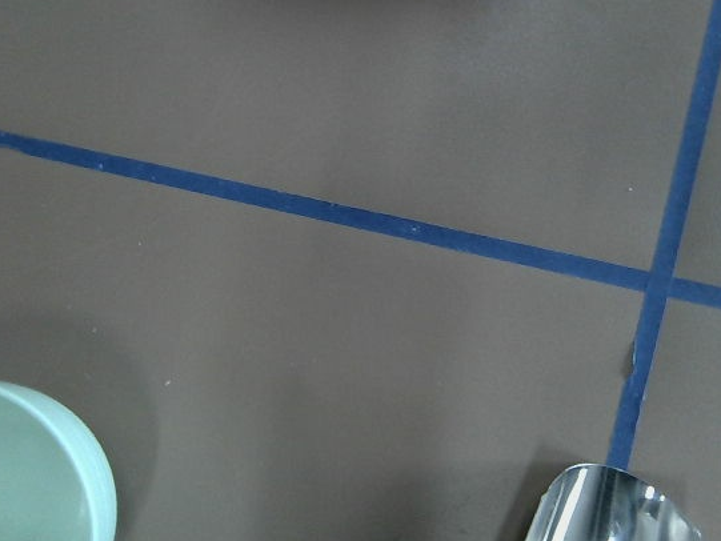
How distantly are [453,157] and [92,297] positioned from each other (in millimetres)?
202

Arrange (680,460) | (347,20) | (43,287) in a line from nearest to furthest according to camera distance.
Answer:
(680,460) → (347,20) → (43,287)

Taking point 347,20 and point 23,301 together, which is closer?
point 347,20

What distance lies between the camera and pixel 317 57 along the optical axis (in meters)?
0.313

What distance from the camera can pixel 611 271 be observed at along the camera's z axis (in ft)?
0.956

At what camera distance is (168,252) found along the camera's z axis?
0.324 meters

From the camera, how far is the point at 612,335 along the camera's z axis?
0.291m

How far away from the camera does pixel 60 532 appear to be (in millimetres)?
321

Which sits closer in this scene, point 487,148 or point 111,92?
point 487,148

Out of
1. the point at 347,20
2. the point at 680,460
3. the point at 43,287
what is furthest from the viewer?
the point at 43,287

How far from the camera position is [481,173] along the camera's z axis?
0.987 ft

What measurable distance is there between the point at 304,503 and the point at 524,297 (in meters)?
0.150

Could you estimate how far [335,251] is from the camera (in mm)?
311

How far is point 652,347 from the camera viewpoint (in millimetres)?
288

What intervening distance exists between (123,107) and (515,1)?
0.208 metres

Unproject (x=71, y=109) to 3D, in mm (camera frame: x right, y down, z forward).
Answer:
(-155, -86, 332)

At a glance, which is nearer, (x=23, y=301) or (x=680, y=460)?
(x=680, y=460)

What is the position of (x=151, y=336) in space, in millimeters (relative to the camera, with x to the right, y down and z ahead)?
(-109, 34, 324)

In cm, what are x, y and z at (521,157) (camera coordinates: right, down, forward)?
(7.9, -5.5, 29.8)

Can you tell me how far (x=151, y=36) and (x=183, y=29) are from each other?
18 mm

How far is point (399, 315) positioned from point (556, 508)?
115 millimetres

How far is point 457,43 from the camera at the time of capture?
30.3 centimetres

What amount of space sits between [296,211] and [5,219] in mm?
161
